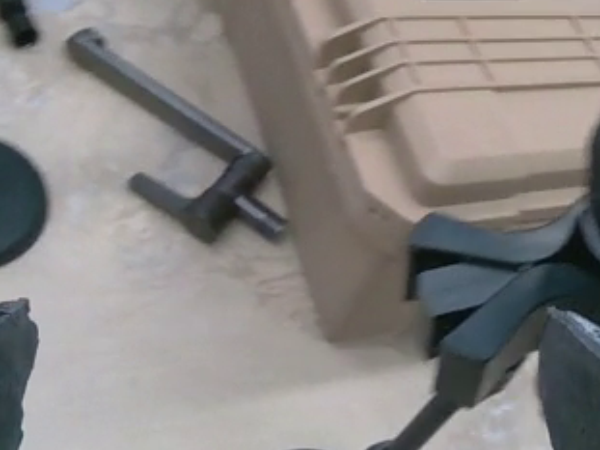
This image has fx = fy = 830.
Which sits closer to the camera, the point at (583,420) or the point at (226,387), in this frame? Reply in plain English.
Closer: the point at (583,420)
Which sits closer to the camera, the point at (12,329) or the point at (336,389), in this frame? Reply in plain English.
Closer: the point at (12,329)
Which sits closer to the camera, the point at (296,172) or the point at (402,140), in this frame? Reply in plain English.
Closer: the point at (402,140)
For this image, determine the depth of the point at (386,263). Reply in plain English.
Around 488 mm.
